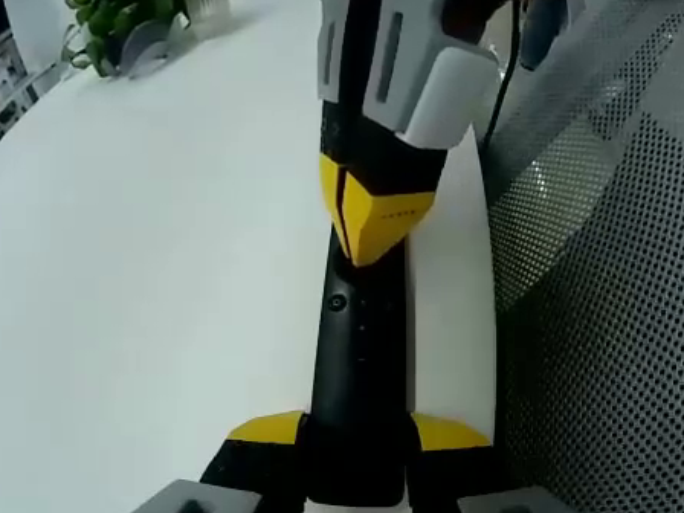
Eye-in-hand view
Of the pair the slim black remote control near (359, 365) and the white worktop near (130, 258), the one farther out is the white worktop.
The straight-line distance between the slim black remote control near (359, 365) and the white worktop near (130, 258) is 152 millimeters.
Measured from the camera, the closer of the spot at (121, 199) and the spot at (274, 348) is the spot at (274, 348).
